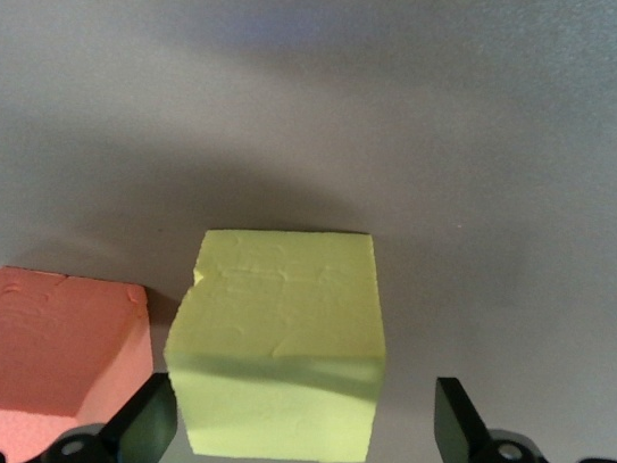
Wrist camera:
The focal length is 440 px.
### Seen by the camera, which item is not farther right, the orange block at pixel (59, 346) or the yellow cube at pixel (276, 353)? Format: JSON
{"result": "the orange block"}

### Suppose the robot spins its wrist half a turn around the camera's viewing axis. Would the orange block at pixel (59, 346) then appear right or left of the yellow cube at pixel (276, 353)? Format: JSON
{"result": "right"}

